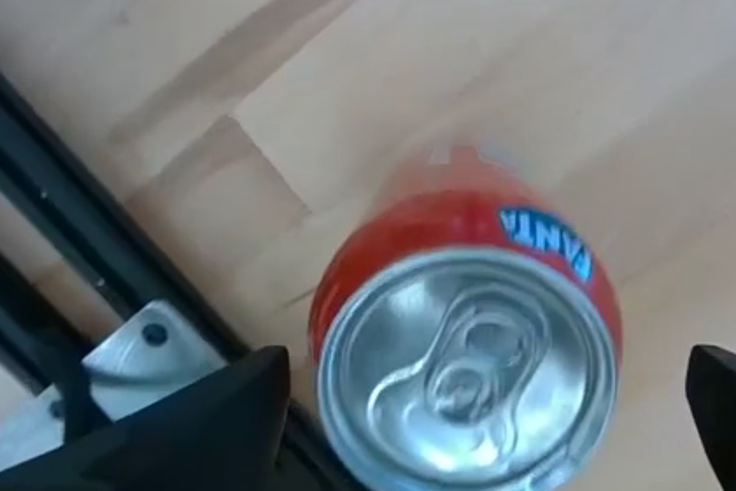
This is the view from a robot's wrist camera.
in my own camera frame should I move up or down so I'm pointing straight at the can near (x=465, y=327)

Up

